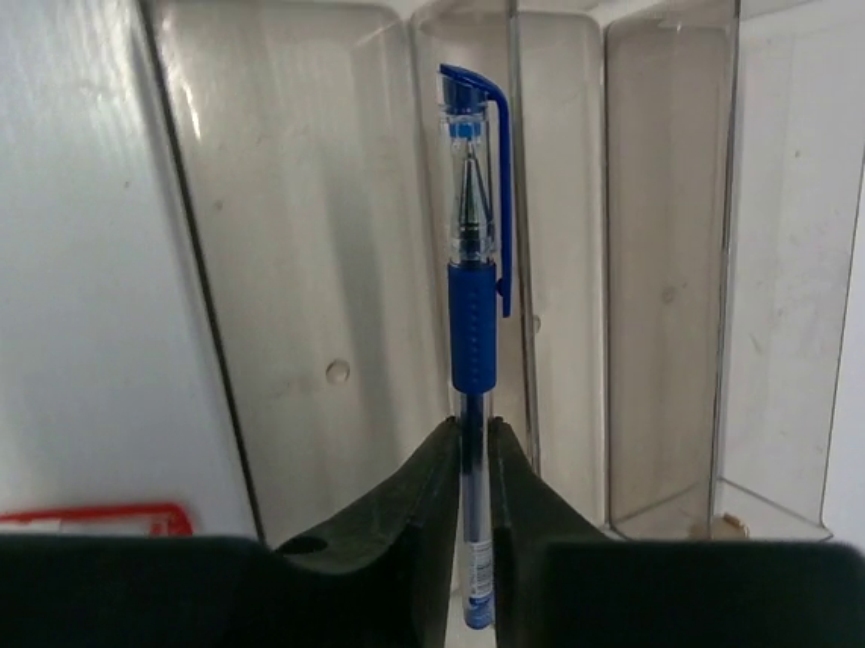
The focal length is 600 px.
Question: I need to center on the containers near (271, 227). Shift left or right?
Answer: Left

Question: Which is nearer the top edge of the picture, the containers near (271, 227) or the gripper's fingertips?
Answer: The containers near (271, 227)

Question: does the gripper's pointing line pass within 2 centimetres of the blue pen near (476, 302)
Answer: No

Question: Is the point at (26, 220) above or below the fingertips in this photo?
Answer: Above

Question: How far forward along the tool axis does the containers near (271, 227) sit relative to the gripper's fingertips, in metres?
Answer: 0.064 metres

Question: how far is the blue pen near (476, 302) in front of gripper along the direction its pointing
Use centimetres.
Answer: 0.9 centimetres

